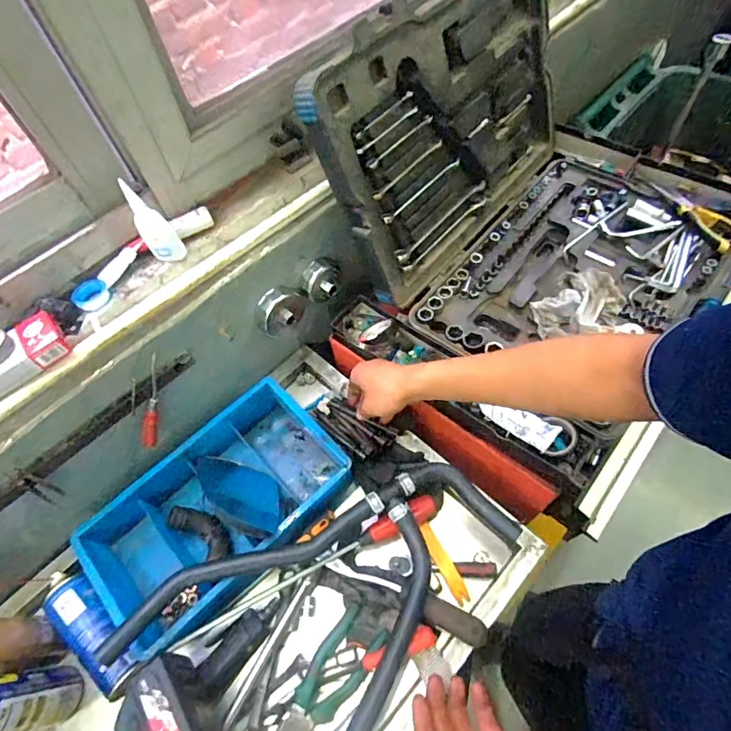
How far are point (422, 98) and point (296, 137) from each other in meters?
0.185

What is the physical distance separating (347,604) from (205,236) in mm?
526

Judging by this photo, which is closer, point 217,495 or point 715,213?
point 217,495

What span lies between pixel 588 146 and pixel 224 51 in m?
1.174

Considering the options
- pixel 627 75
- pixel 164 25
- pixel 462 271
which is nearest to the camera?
pixel 462 271

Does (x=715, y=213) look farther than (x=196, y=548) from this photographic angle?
Yes

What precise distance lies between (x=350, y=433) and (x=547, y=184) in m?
0.616

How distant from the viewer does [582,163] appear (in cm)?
90.6

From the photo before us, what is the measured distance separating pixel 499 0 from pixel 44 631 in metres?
1.061

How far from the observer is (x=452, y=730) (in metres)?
0.411

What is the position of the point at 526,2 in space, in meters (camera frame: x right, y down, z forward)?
(0.247, -0.558, 0.700)

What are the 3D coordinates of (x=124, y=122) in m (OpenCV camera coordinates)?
(-0.266, -0.267, 0.502)

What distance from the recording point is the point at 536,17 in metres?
0.732

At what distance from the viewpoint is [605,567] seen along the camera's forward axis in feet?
2.294

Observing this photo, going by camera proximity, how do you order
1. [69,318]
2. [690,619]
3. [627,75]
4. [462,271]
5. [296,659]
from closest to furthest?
[690,619] < [69,318] < [296,659] < [462,271] < [627,75]

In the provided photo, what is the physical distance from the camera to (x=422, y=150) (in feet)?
2.200

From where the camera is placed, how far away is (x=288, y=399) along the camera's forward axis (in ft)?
2.298

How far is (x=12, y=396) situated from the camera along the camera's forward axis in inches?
19.44

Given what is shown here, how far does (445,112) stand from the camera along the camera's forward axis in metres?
0.673

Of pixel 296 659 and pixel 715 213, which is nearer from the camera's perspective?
pixel 296 659

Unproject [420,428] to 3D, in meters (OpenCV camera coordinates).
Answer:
(0.091, 0.105, 0.755)

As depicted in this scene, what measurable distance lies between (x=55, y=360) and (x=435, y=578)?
542 mm

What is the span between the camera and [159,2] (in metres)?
1.280
